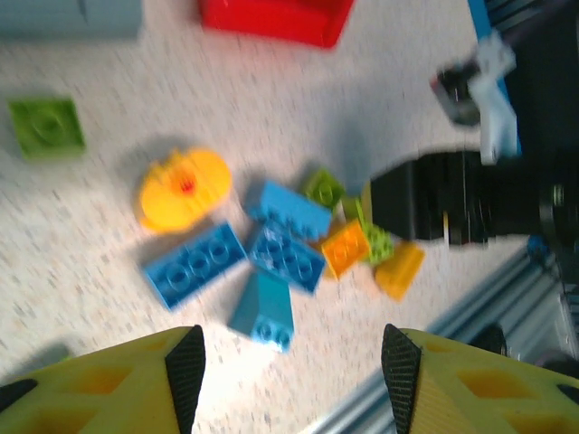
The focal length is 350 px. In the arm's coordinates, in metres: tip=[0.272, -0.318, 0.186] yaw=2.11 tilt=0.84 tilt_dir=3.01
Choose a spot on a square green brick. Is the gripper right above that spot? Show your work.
Square green brick: pixel (45, 125)
Going straight down, the gripper lands at: (149, 299)
Error right in the image ~ -0.066 m
Error up in the image ~ 0.099 m
Image right, in the arm's axes = (cos(yaw), sin(yaw)) = (cos(2.11), sin(2.11)) = (-0.513, 0.858)
Image up, in the arm's axes = (-sin(yaw), cos(yaw)) = (-0.858, -0.513)
Move = error right * image right + error up * image up = -0.066 * (-0.513, 0.858) + 0.099 * (-0.858, -0.513) = (-0.051, -0.107) m
New position = tip + move = (0.272, -0.318) + (-0.051, -0.107) = (0.221, -0.425) m
Length of the move = sqrt((-0.051)**2 + (-0.107)**2) = 0.119 m
Lined up (within 0.02 m)? 0.119 >= 0.02, so no
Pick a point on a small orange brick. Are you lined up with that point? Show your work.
Small orange brick: pixel (343, 249)
Going straight down, the gripper lands at: (149, 299)
Error right in the image ~ 0.150 m
Error up in the image ~ 0.037 m
Image right, in the arm's axes = (cos(yaw), sin(yaw)) = (cos(2.11), sin(2.11)) = (-0.513, 0.858)
Image up, in the arm's axes = (-sin(yaw), cos(yaw)) = (-0.858, -0.513)
Move = error right * image right + error up * image up = 0.150 * (-0.513, 0.858) + 0.037 * (-0.858, -0.513) = (-0.109, 0.110) m
New position = tip + move = (0.272, -0.318) + (-0.109, 0.110) = (0.163, -0.208) m
Length of the move = sqrt((-0.109)**2 + 0.110**2) = 0.155 m
Lined up (within 0.02 m)? 0.155 >= 0.02, so no
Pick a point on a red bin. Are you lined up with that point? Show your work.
Red bin: pixel (276, 18)
Going straight down, the gripper lands at: (149, 299)
Error right in the image ~ 0.068 m
Error up in the image ~ 0.207 m
Image right, in the arm's axes = (cos(yaw), sin(yaw)) = (cos(2.11), sin(2.11)) = (-0.513, 0.858)
Image up, in the arm's axes = (-sin(yaw), cos(yaw)) = (-0.858, -0.513)
Move = error right * image right + error up * image up = 0.068 * (-0.513, 0.858) + 0.207 * (-0.858, -0.513) = (-0.212, -0.048) m
New position = tip + move = (0.272, -0.318) + (-0.212, -0.048) = (0.060, -0.366) m
Length of the move = sqrt((-0.212)**2 + (-0.048)**2) = 0.217 m
Lined up (within 0.02 m)? 0.217 >= 0.02, so no
